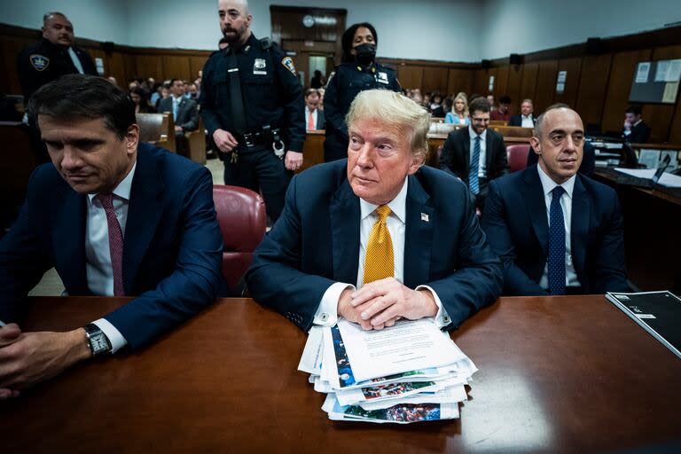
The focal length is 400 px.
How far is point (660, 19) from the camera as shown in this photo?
22.4 ft

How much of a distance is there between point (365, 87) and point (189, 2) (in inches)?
488

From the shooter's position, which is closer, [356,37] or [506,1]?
[356,37]

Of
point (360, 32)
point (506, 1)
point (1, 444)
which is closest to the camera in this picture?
point (1, 444)

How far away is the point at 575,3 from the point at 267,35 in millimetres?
8779

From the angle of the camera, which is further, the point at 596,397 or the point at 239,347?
the point at 239,347

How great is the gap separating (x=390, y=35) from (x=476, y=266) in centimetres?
1412

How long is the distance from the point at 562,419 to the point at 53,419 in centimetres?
98

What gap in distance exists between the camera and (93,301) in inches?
46.0

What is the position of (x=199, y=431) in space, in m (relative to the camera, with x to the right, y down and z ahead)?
(-0.26, 0.38, 0.74)

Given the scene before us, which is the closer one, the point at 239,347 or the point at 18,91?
the point at 239,347

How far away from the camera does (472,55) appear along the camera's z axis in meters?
14.1

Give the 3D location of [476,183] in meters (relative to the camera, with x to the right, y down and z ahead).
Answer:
(1.35, -0.44, 3.97)

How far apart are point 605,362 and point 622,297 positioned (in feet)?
1.31

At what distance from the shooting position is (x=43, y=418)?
2.50 feet

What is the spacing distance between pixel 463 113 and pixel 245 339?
7.76m

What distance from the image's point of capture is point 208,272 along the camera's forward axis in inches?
49.0

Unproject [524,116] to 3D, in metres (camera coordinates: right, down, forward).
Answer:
(4.28, -2.57, 9.30)

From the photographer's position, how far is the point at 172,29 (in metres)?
13.2

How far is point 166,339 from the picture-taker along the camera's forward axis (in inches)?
40.5

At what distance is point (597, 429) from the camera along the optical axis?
759 millimetres

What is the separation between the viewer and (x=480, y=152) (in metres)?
4.03

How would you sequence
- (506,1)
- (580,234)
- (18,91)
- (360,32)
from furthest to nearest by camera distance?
(506,1)
(18,91)
(360,32)
(580,234)
